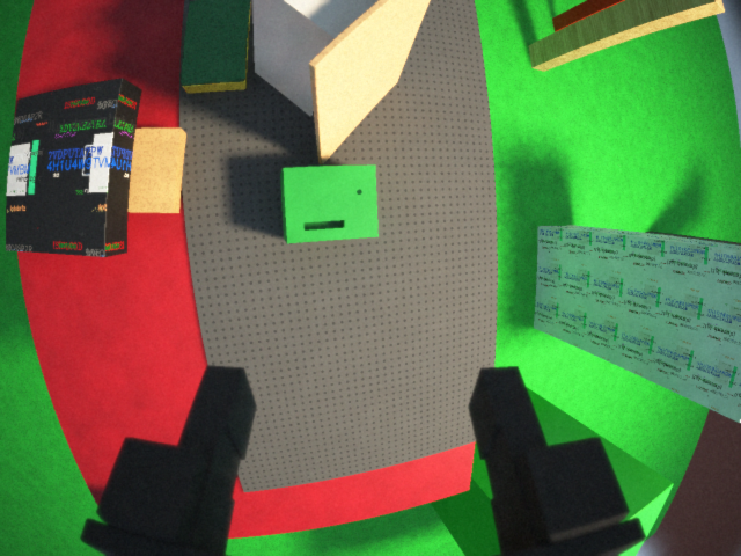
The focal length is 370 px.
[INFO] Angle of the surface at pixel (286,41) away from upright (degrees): 0
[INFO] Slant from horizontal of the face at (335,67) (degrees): 77
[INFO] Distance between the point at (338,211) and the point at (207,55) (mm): 218
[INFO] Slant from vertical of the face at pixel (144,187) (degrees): 90
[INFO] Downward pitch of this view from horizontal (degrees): 71
